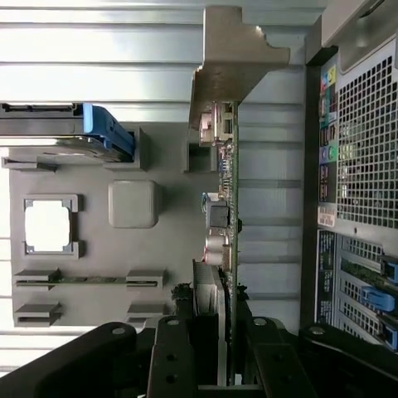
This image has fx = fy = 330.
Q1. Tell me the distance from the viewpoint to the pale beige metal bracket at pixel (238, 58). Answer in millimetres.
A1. The pale beige metal bracket at pixel (238, 58) sits about 92 millimetres away.

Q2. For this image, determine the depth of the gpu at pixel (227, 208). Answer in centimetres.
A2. That's 13.1 centimetres.

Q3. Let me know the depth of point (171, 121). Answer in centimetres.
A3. The depth is 33.5 centimetres.

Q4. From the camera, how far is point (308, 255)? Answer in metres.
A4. Somewhere near 0.326 metres.

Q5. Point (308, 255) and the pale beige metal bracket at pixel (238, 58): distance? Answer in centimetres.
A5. I'd say 27.0 centimetres.

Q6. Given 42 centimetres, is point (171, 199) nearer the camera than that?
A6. Yep.

